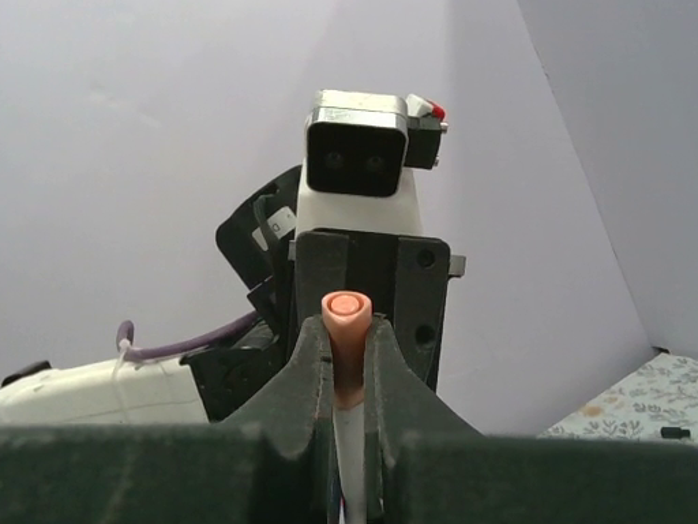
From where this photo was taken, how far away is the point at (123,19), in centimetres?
68.8
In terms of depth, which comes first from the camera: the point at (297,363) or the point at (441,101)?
point at (297,363)
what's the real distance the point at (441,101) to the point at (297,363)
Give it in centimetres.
79.2
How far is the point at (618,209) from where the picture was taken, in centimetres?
87.6
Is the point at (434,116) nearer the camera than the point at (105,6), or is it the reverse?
point at (434,116)
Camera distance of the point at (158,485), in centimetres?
3.3
